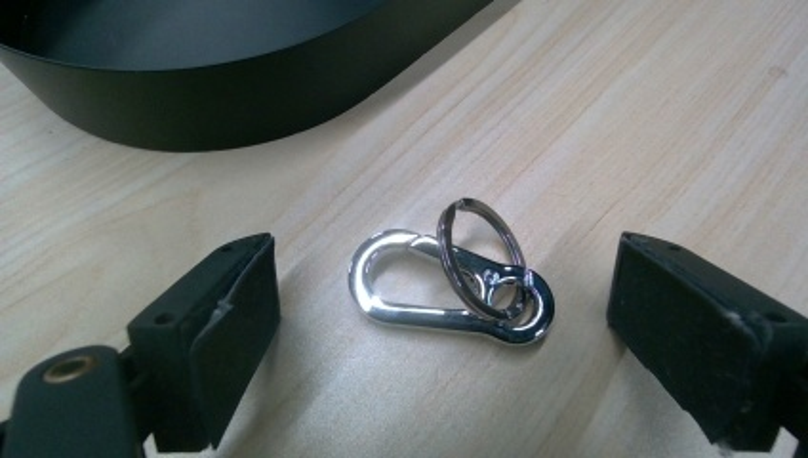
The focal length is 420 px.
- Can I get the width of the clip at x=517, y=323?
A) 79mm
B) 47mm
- B
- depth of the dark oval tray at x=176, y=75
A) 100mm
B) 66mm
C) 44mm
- A
